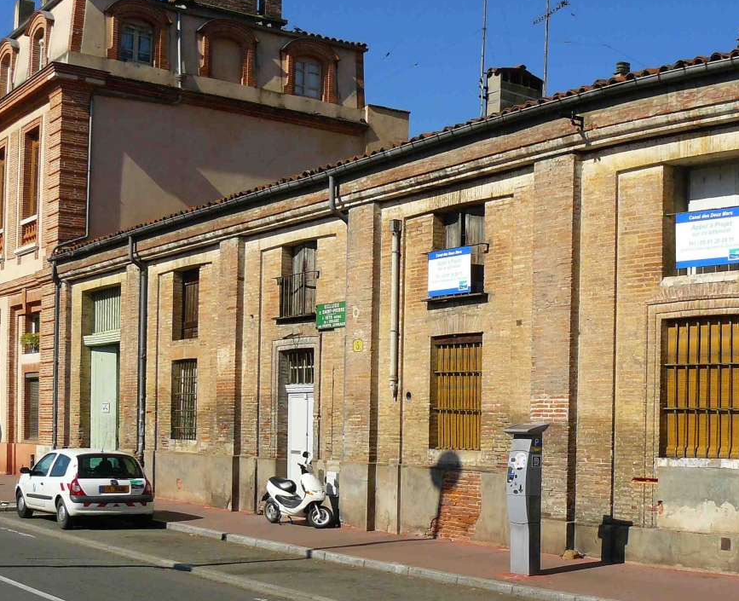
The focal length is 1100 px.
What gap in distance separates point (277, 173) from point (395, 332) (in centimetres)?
1609

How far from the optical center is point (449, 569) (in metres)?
13.9

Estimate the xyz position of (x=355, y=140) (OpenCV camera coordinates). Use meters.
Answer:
(-0.43, -5.11, 35.07)

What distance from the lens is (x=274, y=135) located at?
1309 inches

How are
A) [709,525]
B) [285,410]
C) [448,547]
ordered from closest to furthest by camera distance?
[709,525] → [448,547] → [285,410]

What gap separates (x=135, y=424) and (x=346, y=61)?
14538mm

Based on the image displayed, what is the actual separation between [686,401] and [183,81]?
21.5m

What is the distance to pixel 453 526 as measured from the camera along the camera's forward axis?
16.7 meters

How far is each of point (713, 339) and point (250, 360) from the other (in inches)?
431

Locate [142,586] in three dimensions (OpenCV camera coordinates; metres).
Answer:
(-2.61, 3.30, 12.77)

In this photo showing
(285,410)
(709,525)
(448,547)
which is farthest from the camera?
(285,410)

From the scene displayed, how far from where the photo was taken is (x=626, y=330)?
14364 mm

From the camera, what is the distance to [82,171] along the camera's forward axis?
30.2 meters

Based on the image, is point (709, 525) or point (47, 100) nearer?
point (709, 525)

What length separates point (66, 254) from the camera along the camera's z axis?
29.6 meters

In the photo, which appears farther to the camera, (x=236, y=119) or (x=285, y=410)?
(x=236, y=119)

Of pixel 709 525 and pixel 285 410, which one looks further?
pixel 285 410

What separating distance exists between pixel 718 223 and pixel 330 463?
28.7 feet

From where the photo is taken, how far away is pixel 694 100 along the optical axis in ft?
44.2

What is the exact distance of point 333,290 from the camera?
786 inches

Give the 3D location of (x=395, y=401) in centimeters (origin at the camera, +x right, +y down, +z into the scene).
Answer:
(42, 165, 1811)

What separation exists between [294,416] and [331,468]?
209 cm

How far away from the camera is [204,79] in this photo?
32038 mm
